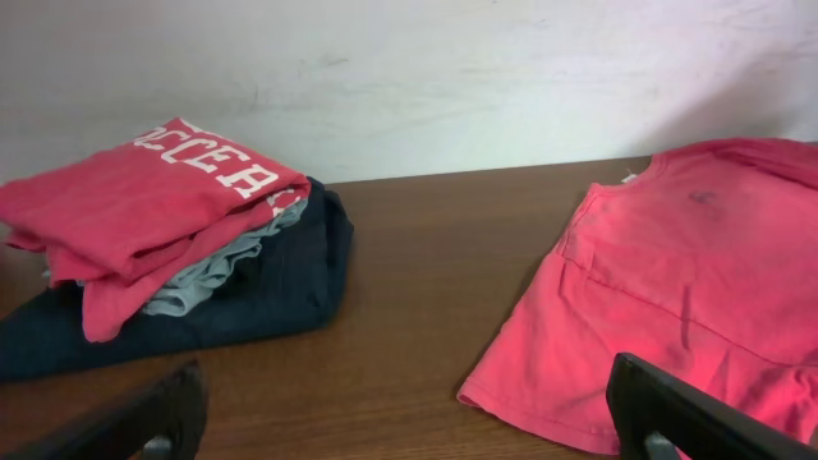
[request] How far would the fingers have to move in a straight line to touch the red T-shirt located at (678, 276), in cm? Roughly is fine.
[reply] 38 cm.
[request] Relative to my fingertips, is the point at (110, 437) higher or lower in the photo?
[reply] Lower.
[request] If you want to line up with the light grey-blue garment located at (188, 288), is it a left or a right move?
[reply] Left.
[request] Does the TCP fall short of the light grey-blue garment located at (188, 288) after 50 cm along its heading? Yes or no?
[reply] No.
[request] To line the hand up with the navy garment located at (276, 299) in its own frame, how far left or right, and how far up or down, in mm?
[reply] Left: 108 mm; down: 126 mm.
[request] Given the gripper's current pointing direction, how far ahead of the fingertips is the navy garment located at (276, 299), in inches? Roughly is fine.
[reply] 8 in.
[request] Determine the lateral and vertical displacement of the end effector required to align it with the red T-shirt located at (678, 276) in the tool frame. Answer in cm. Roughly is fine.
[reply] Right: 25 cm; down: 13 cm.
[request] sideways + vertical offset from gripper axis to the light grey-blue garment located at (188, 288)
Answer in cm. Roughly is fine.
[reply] Left: 17 cm; down: 11 cm.
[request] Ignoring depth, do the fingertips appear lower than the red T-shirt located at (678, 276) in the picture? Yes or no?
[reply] Yes.
